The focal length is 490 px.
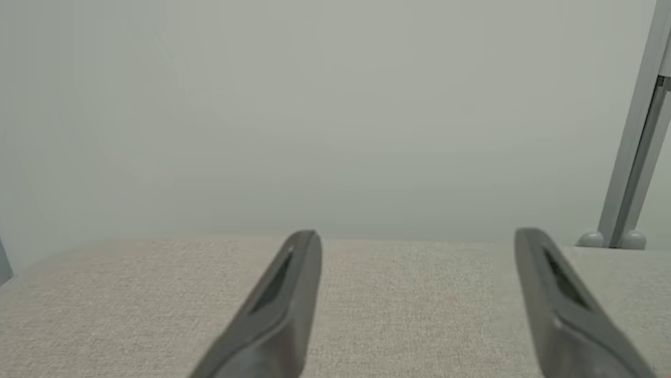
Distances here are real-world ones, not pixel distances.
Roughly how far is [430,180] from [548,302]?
65.0 cm

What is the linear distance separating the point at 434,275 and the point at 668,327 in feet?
0.593

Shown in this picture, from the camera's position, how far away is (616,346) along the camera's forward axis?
6.6 cm

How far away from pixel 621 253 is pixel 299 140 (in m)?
0.454

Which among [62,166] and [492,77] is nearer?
[492,77]

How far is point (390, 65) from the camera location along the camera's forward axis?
658 millimetres

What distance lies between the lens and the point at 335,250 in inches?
17.65

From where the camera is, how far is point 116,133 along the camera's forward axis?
754 mm

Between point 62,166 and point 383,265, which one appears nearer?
point 383,265

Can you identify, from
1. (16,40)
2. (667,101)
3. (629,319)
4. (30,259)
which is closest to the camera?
(629,319)

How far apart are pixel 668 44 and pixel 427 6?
334 millimetres

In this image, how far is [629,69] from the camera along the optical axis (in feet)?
2.008

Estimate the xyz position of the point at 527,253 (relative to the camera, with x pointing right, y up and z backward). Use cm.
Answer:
(3.8, -1.3, -9.2)

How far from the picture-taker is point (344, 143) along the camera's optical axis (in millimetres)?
712

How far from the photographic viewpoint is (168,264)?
1.446 ft

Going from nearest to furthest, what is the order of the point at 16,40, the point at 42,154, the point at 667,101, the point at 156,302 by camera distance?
the point at 156,302, the point at 667,101, the point at 16,40, the point at 42,154

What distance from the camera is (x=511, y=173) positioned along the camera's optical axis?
696mm

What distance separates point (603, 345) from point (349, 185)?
26.54 inches

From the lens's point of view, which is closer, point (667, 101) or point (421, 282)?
point (421, 282)

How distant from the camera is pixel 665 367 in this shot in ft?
0.897

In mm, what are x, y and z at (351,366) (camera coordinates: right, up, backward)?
(10, -109, -301)

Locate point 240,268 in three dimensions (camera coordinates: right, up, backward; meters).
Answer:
(-0.076, -0.066, -0.422)

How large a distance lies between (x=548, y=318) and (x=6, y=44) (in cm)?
81.8
